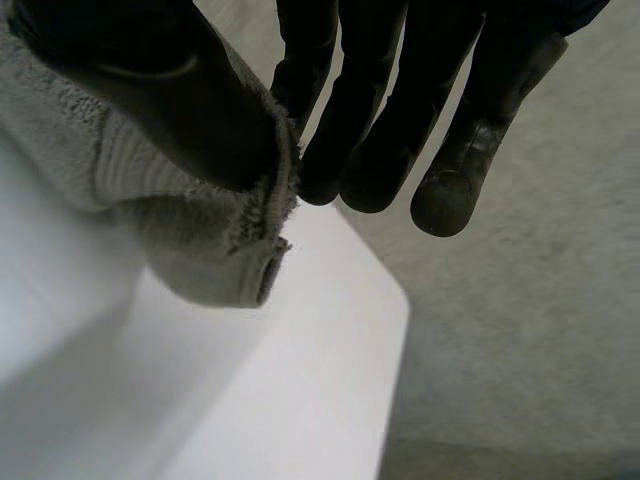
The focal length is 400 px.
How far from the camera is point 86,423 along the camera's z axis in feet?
0.868

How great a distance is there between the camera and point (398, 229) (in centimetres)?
75.6

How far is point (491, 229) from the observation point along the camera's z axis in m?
0.703

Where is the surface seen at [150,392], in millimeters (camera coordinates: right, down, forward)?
(-129, 121, 304)

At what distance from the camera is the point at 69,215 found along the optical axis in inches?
12.84

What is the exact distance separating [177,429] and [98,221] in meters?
0.188

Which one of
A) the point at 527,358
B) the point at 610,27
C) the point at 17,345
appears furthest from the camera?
the point at 527,358

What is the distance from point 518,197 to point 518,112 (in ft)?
0.463

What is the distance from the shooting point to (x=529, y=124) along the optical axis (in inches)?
24.58

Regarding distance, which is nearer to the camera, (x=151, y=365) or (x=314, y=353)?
(x=151, y=365)

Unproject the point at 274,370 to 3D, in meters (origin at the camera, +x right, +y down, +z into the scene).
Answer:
(-0.043, 0.139, 0.408)

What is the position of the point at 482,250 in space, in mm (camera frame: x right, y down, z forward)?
(305, 25, 721)

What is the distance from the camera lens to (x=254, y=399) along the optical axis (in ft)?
1.219

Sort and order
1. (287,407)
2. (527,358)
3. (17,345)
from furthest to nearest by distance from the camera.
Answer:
(527,358)
(287,407)
(17,345)

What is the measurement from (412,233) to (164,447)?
0.570 m

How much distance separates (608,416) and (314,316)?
68.2cm

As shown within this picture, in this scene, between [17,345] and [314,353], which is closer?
[17,345]

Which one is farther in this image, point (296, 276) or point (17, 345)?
point (296, 276)

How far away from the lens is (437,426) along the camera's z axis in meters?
0.916

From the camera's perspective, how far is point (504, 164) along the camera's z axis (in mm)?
657

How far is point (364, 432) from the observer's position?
468 millimetres

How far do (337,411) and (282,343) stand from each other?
0.103 meters

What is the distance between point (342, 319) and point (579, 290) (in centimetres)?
45.1
